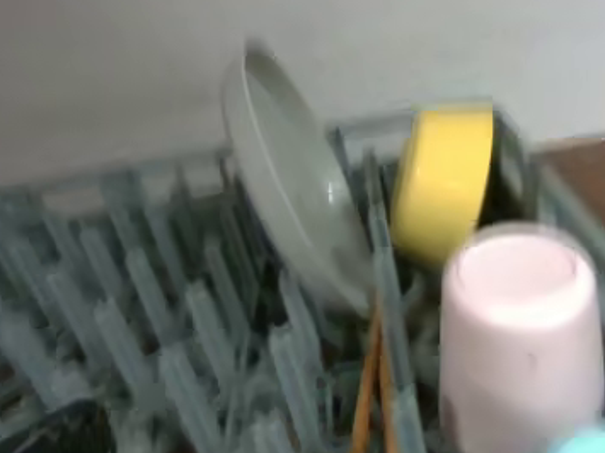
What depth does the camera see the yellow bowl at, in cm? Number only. 34.2
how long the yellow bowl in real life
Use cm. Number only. 10.3
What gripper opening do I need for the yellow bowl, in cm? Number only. 5.5
